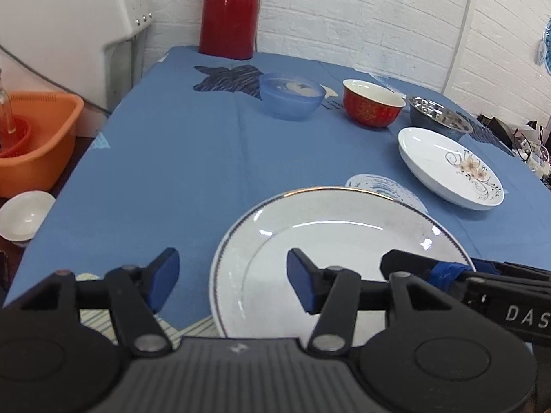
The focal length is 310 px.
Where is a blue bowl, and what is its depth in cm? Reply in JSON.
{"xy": [287, 98], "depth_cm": 39.9}
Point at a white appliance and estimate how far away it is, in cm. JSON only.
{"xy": [72, 13], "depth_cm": 48.2}
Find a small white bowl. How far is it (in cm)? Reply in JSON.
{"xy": [22, 215], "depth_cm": 40.1}
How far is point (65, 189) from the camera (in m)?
0.253
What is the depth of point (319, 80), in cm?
64.1
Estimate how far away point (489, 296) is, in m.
0.093
